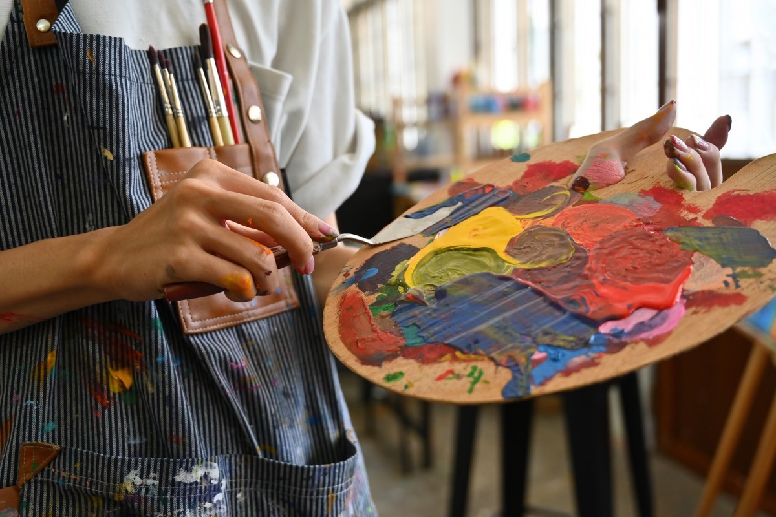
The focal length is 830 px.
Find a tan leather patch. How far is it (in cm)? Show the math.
Position in the image: (218, 303)
Endpoints: (182, 148), (242, 322)
Apparent size = sqrt((242 - 182)^2 + (322 - 148)^2) = 184 px
Actual size: about 14.0 cm
Depth = focal length * actual size / apparent size = 830 * 14.0 / 184 = 63.2 cm
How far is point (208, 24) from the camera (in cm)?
65.2
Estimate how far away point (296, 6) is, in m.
0.696
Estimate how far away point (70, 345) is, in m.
0.603
